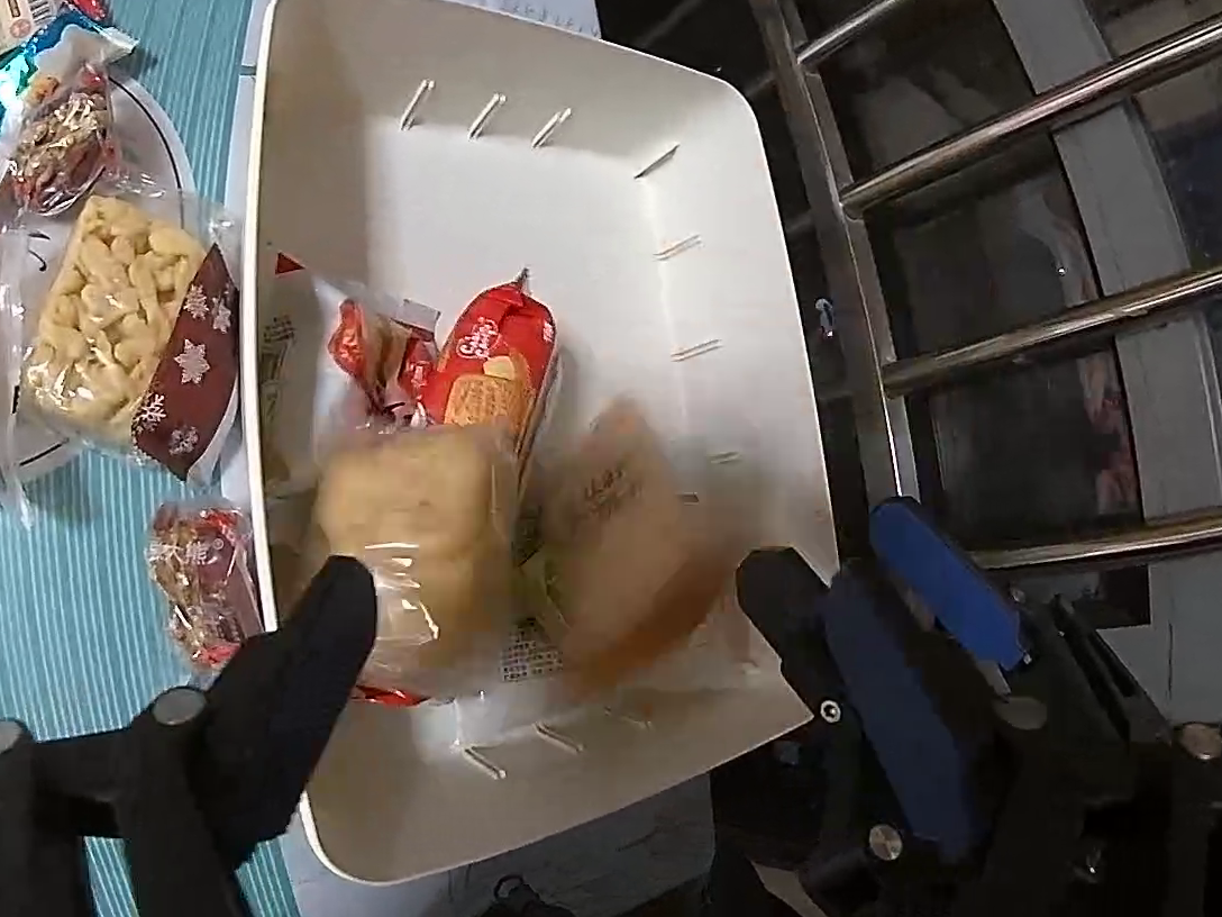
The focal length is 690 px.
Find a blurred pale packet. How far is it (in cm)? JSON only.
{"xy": [628, 536], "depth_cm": 28.5}
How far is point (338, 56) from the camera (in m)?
0.263
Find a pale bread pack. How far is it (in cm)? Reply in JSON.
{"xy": [420, 525], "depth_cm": 19.9}
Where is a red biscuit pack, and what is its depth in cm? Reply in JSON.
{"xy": [493, 373], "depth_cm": 25.3}
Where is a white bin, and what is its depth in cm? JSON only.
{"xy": [712, 165], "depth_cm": 36.5}
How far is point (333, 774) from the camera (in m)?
0.236
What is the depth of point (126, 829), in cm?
4.9
